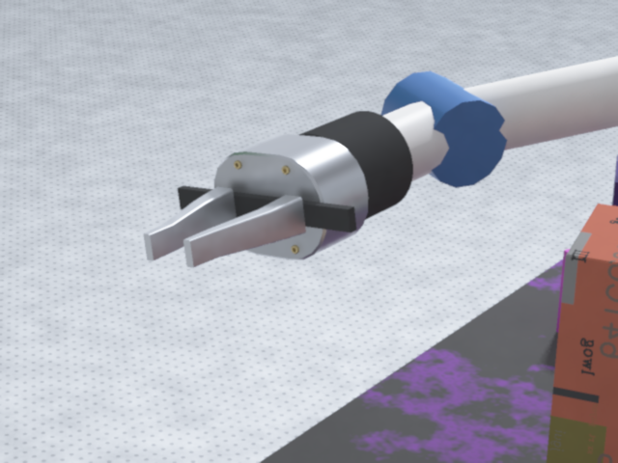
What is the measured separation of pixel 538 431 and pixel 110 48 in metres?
3.182

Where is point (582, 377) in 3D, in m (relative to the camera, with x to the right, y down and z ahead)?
(0.137, 0.073, 0.830)

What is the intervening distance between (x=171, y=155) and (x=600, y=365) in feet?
8.738

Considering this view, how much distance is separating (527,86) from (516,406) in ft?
0.721

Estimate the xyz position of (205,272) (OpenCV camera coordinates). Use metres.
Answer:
(-0.182, 0.072, 2.915)

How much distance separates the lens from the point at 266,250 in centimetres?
90.6

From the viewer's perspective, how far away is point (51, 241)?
3.021 metres

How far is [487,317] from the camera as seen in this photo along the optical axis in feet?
3.965

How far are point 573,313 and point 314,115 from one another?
2899mm

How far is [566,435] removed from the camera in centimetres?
84.5

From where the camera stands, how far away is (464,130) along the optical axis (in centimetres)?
98.8

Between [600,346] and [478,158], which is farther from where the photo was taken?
[478,158]

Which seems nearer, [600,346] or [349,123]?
[600,346]

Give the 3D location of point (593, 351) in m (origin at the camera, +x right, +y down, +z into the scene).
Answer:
(0.141, 0.060, 0.822)

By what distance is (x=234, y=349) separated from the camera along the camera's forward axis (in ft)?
8.686

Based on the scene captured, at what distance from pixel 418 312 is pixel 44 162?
0.978 meters

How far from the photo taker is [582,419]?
838mm

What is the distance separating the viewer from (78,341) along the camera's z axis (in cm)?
265.8

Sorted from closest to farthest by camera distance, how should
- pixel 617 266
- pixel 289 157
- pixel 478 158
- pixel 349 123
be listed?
pixel 617 266, pixel 289 157, pixel 349 123, pixel 478 158

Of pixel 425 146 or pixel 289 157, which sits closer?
pixel 289 157

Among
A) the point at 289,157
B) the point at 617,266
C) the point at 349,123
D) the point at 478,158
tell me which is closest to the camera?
the point at 617,266

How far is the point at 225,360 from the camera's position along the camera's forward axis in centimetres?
261.3

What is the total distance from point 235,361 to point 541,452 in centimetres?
160.0
